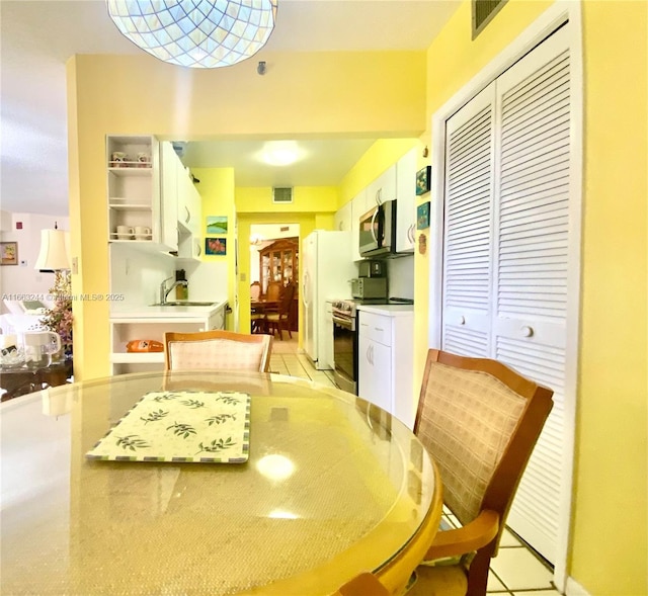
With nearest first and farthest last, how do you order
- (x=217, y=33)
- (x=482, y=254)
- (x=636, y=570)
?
1. (x=636, y=570)
2. (x=217, y=33)
3. (x=482, y=254)

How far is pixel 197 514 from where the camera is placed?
24.5 inches

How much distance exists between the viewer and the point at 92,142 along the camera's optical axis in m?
2.23

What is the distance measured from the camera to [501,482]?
0.80 meters

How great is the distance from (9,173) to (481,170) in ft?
18.2

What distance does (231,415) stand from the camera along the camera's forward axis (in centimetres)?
106

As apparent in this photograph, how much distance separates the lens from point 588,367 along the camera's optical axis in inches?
47.3

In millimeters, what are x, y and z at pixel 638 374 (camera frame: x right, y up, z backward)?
(879, -215, -1032)

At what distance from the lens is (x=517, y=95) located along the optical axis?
60.9 inches

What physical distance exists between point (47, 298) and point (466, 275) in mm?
6774

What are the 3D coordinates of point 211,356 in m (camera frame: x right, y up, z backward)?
(-0.54, -0.28, -1.75)

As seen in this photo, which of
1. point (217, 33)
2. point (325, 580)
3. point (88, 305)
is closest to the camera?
point (325, 580)

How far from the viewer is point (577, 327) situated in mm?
1226

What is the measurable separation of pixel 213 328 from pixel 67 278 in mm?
1034

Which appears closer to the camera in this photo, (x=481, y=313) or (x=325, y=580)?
(x=325, y=580)

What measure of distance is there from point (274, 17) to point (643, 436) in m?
1.72

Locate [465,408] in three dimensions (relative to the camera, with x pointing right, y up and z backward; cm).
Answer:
(38, -30, -99)

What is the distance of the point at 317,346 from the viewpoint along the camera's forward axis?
4672 mm

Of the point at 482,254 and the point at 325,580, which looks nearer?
the point at 325,580

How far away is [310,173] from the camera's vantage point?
474cm

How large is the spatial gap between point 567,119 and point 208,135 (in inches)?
75.4

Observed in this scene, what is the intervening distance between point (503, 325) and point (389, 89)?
1614 mm

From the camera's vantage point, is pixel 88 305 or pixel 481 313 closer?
pixel 481 313
